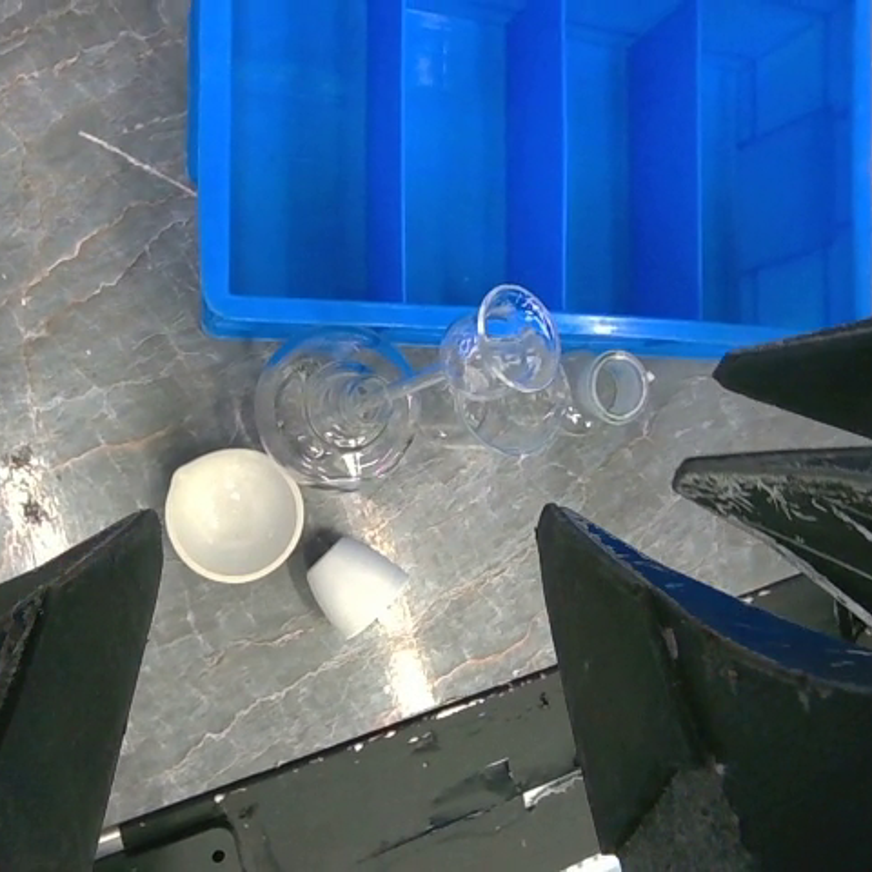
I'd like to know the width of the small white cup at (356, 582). 1.6 in.
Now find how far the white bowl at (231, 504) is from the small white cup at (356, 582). 2.8 in.
